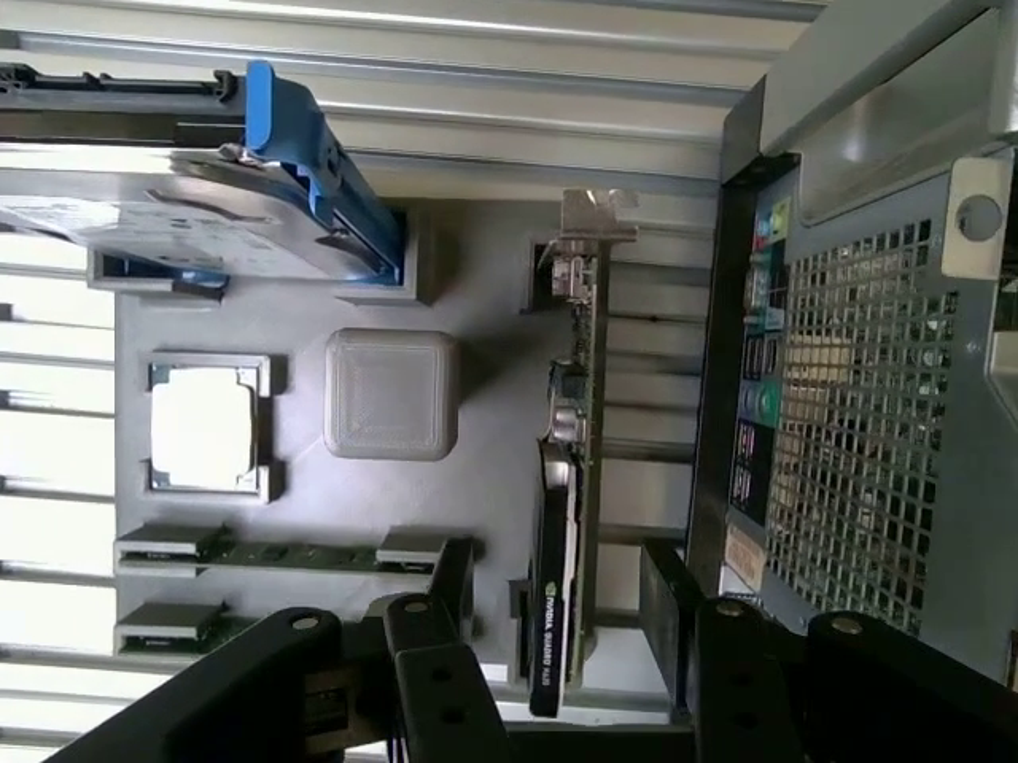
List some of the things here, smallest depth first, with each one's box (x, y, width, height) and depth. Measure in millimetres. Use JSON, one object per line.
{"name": "gray square plastic box", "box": [324, 329, 134, 132], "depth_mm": 137}
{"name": "gray metal computer case", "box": [689, 3, 329, 677], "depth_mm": 177}
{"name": "gray fixture plate", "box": [116, 202, 453, 461], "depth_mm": 281}

